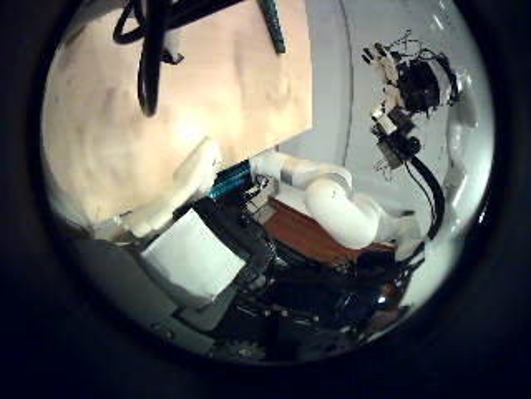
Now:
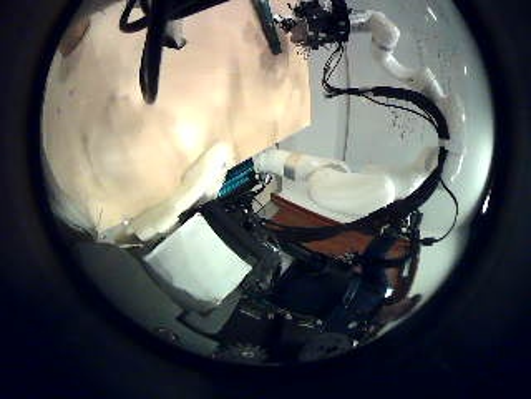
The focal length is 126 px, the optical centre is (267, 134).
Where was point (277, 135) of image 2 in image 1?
[278, 137]
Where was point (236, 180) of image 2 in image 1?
[232, 181]
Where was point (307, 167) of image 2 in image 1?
[306, 170]
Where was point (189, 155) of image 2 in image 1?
[185, 152]
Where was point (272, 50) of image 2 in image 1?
[276, 49]
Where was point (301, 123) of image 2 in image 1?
[302, 126]
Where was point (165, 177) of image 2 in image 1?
[159, 172]
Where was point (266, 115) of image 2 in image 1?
[266, 115]
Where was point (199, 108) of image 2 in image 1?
[198, 104]
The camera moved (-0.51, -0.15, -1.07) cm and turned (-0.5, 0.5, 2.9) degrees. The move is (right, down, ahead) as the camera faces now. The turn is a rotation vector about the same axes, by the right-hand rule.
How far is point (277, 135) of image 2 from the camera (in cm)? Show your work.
In image 1: (278, 137)
Lens distortion: small
With the camera's turn undone = (278, 137) rotated by (0.5, -0.5, -2.9) degrees = (277, 135)
Parallax in x = 277 - 277 = 0 px, too small to triangulate
Estimated depth ≈ 49.2 cm
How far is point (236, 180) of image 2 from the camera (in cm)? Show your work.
In image 1: (232, 181)
Lens distortion: small
With the camera's turn undone = (232, 181) rotated by (0.5, -0.5, -2.9) degrees = (233, 182)
Parallax in x = 233 - 236 = -3 px, too small to triangulate
Estimated depth ≈ 42.8 cm
